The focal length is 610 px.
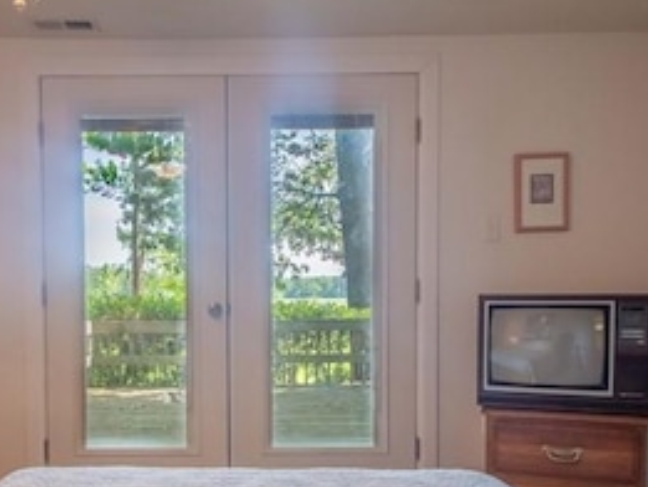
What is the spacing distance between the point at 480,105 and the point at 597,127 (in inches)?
22.6

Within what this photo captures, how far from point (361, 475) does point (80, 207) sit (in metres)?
2.02

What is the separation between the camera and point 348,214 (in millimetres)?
3089

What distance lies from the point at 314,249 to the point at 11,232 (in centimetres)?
149

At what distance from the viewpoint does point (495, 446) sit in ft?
8.52

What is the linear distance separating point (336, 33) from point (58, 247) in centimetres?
167

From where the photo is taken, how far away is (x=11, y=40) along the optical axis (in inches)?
113

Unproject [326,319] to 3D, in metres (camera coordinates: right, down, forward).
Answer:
(-0.01, 0.39, 3.04)

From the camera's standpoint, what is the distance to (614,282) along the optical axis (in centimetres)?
323

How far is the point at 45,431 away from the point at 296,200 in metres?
1.68

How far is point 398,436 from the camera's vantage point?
3005 mm

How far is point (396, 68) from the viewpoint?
3.16 meters

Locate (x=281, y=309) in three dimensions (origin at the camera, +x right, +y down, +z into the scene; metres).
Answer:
(-0.23, 0.34, 3.00)

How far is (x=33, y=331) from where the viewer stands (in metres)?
2.77

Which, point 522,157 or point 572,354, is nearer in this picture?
point 572,354

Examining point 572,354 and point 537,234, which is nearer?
point 572,354

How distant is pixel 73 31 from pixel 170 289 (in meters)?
1.27

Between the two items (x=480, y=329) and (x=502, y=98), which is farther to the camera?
(x=502, y=98)

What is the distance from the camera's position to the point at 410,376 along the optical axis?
3047 mm

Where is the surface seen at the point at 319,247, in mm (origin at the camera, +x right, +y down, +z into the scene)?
(-52, 38, 3052)

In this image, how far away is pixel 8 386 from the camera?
2.74 m
